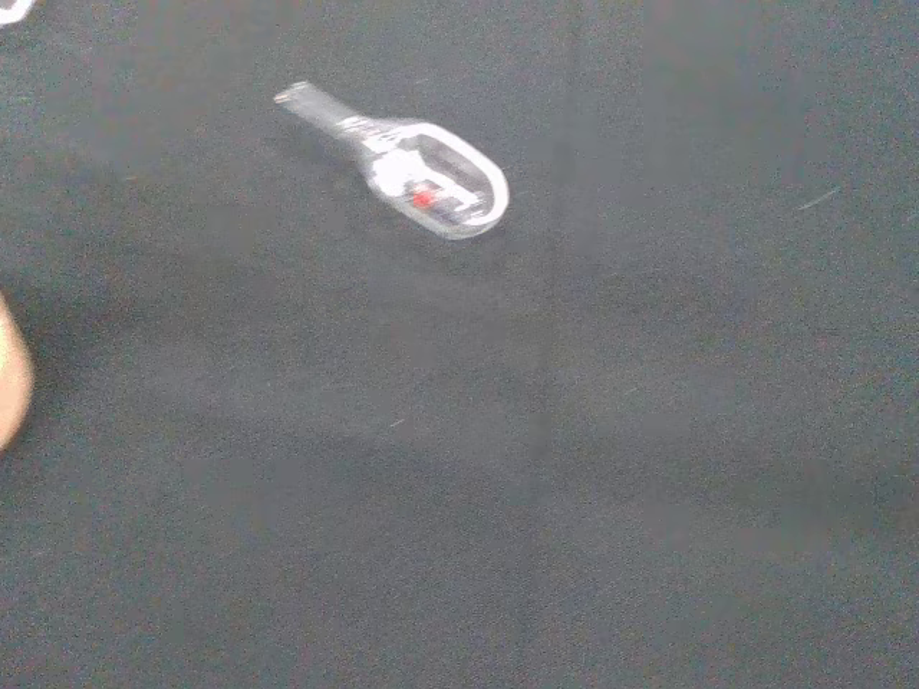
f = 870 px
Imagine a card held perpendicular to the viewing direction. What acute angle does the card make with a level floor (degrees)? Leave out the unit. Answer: 33
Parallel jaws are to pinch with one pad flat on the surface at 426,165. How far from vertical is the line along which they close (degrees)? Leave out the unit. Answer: 16
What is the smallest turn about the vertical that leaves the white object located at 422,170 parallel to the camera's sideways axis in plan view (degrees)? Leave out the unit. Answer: 30
